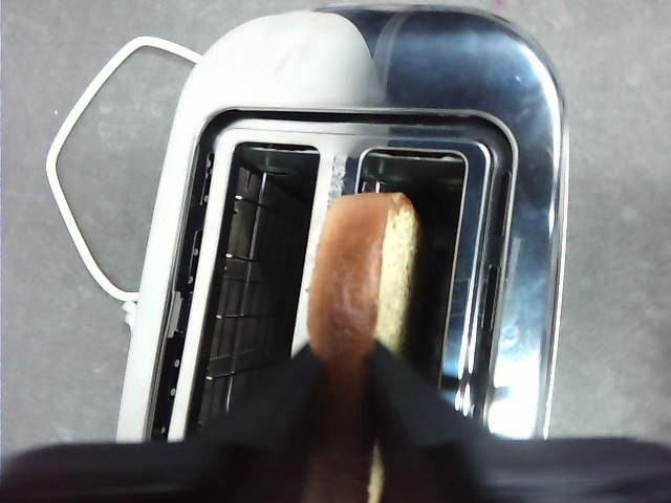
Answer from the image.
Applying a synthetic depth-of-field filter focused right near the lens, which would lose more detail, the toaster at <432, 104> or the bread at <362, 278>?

the toaster

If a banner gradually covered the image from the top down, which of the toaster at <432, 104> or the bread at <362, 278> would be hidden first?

the toaster

